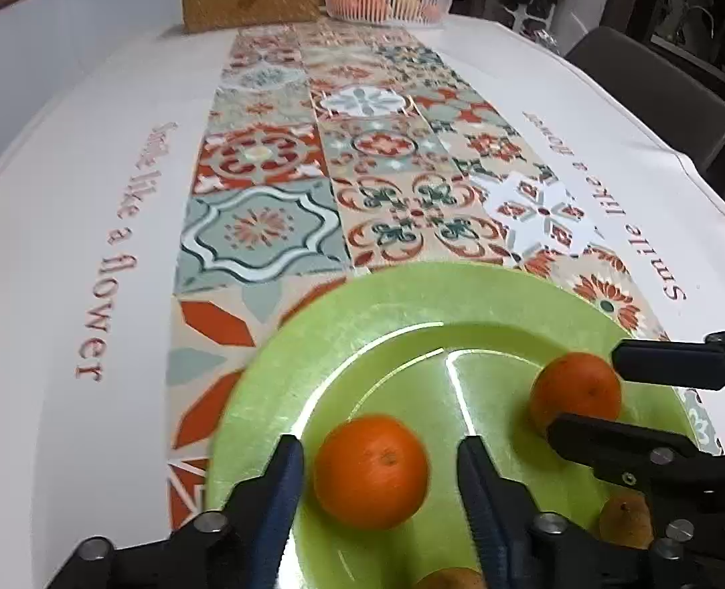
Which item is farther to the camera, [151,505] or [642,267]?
[642,267]

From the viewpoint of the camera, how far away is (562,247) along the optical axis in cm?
25.4

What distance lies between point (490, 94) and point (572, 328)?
0.352m

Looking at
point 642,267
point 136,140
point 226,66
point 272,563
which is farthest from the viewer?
point 226,66

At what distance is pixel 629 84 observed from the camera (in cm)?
51.1

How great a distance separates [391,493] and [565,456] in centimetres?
6.6

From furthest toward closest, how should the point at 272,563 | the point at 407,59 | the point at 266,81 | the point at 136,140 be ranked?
the point at 407,59
the point at 266,81
the point at 136,140
the point at 272,563

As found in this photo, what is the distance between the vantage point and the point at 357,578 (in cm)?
12.0

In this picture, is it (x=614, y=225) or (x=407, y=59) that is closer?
(x=614, y=225)

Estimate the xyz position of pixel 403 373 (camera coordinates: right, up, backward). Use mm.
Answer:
(18, -34, -176)

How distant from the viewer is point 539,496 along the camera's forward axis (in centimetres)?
14.3

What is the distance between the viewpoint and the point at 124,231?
24.1 centimetres

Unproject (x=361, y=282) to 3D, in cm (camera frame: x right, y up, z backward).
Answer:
(-0.1, 0.5, -19.0)

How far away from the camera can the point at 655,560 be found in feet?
0.159

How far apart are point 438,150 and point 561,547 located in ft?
1.014

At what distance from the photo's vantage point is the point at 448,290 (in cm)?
19.4

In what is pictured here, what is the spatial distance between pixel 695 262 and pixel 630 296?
0.388ft

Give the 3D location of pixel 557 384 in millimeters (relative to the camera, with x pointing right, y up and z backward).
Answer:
(79, -35, -150)

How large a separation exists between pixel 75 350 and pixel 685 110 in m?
0.736

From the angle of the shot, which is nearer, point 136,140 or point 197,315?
point 197,315

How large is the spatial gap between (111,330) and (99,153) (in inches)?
8.93

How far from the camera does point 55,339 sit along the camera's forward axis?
185mm

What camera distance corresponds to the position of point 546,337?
186 mm
